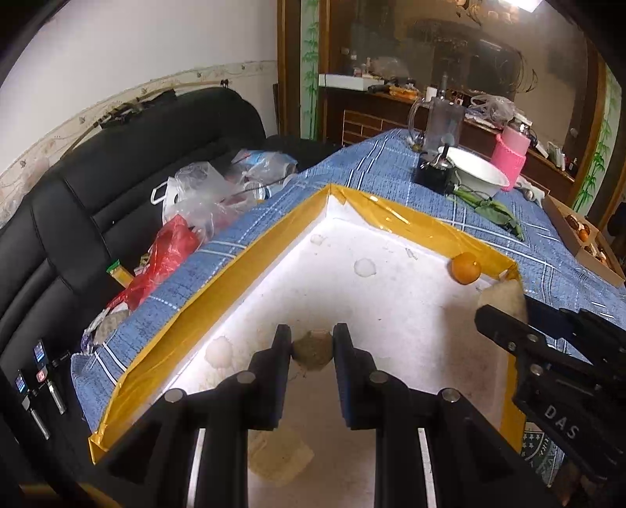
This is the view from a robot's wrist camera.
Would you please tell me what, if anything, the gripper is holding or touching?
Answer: A small, roundish, brownish object is between the gripper's two black jaws, and it appears to be held there.
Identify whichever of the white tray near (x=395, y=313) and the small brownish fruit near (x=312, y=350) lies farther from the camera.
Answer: white tray
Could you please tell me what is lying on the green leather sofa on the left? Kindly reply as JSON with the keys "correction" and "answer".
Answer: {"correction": "The sofa on the left is black, not green.", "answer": "Plastic bags, including clear and red ones, and some other small items are lying on it."}
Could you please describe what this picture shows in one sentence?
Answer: A black robotic gripper reaches over a shallow white box with yellow edges on a table with a blue patterned cloth, with a black sofa, plastic bags and various kitchen items around it.
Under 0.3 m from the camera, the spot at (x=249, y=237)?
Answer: Yep
